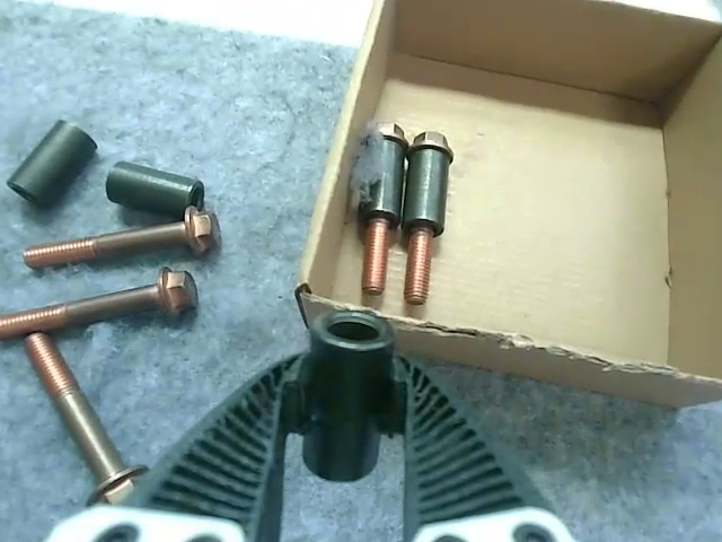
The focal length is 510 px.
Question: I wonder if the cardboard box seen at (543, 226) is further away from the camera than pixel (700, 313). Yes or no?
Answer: Yes

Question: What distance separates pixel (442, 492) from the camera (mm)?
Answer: 83 millimeters

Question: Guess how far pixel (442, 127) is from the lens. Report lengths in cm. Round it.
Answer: 24 centimeters

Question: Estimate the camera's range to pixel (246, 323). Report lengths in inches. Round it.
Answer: 8 inches

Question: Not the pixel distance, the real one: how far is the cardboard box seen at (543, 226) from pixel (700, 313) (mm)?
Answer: 67 millimeters

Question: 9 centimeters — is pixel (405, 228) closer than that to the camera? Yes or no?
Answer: No

